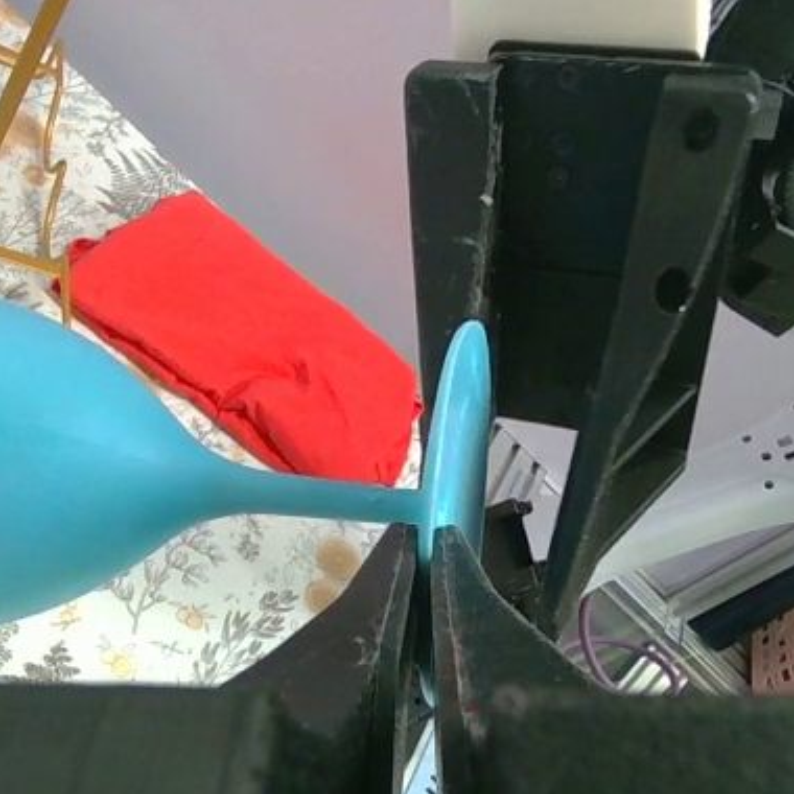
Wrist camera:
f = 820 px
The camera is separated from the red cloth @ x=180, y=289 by 26 in.
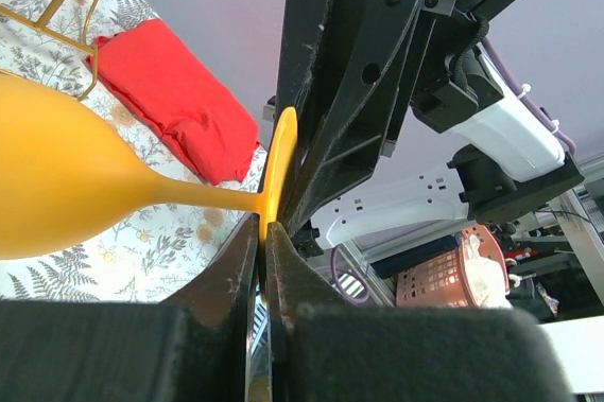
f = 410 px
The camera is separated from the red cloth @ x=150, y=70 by 26 in.
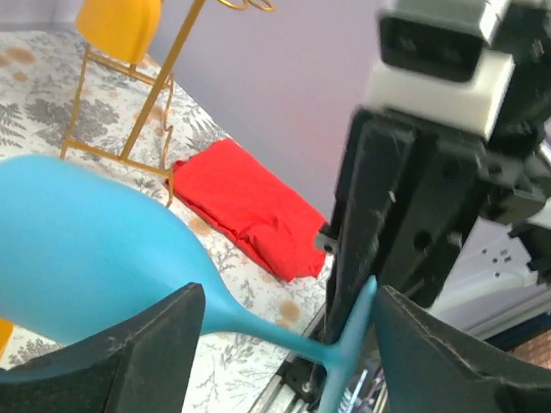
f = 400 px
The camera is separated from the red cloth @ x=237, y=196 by 28 in.
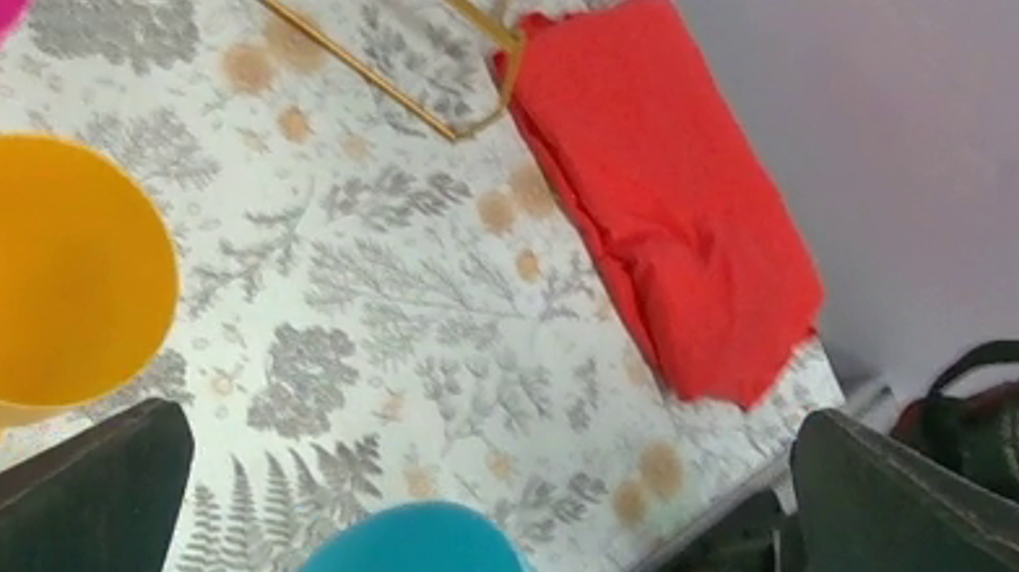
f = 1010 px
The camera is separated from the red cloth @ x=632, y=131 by 28 in.
